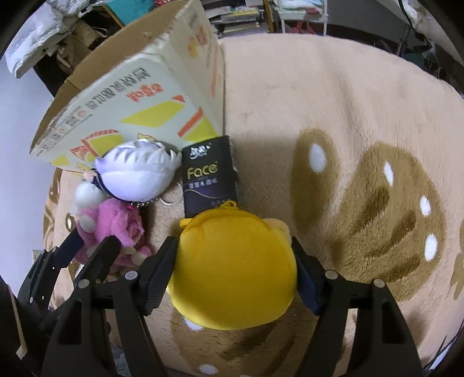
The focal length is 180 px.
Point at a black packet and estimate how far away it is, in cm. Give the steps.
Position in the image: (210, 177)
Edges: (182, 179), (237, 172)
Size in the image = √((237 - 182)² + (179 - 172)²) = 55 px
Real size ≈ 4.6 cm
Depth = focal length · real size / size in the image = 180 · 4.6 / 55 = 15.1 cm
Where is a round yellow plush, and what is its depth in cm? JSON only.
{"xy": [234, 278], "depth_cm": 8.5}
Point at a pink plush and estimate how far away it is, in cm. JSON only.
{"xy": [112, 219], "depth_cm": 12.0}
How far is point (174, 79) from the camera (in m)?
0.083
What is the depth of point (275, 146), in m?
0.154
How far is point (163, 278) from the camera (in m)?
0.081
